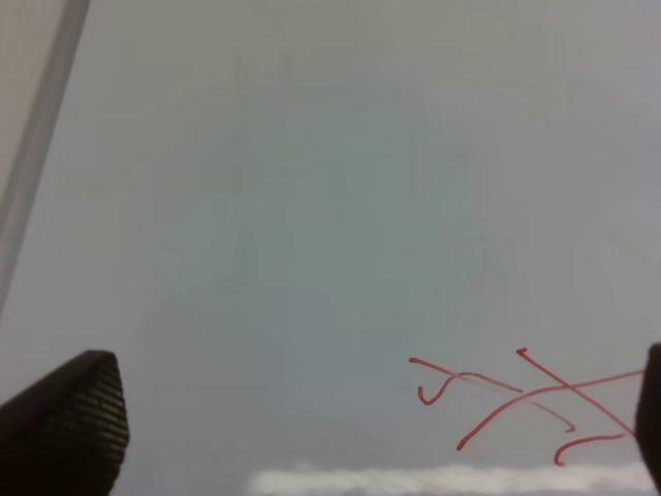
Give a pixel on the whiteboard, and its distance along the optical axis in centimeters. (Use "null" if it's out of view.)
309,154, 44cm
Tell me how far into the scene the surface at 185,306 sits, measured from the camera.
about 38cm
